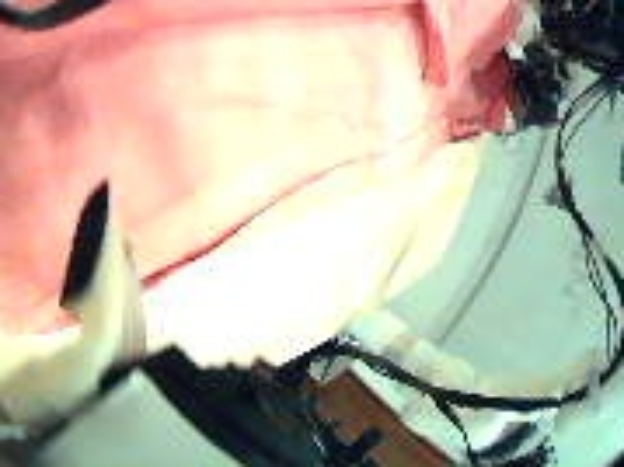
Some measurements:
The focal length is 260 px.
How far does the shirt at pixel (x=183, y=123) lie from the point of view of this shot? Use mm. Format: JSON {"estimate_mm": 131}
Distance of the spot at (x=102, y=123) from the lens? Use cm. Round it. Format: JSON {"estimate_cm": 10}
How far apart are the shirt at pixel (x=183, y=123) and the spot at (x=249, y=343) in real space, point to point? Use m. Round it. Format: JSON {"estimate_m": 0.29}
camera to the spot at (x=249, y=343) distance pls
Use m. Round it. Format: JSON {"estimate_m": 0.34}
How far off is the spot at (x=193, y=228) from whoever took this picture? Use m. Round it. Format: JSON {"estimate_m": 0.17}
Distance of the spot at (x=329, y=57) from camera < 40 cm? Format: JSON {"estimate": true}
